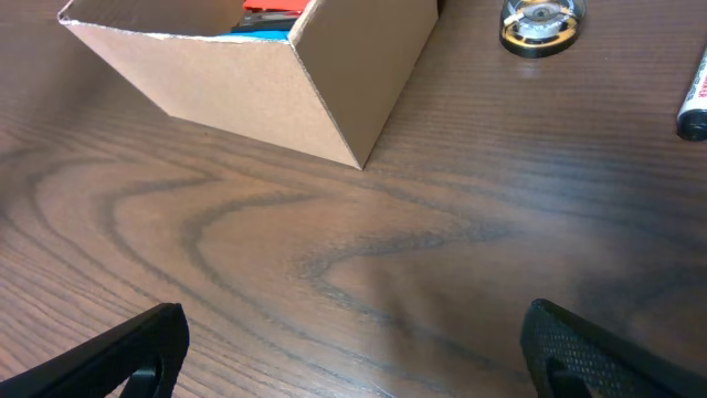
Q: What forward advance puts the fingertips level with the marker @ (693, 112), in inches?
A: 3.8
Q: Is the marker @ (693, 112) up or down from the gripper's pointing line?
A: up
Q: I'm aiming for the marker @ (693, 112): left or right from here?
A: right
